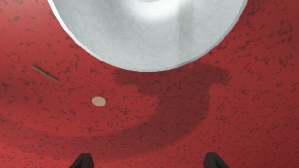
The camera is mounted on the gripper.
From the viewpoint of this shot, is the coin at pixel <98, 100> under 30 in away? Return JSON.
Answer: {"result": true}
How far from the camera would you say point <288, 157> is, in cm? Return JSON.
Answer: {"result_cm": 45.9}
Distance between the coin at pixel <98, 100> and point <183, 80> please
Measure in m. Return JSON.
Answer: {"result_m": 0.127}
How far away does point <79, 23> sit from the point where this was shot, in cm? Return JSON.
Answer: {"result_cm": 18.7}
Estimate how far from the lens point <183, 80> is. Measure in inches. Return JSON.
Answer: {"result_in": 11.6}
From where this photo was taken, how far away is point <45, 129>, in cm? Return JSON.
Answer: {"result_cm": 36.7}
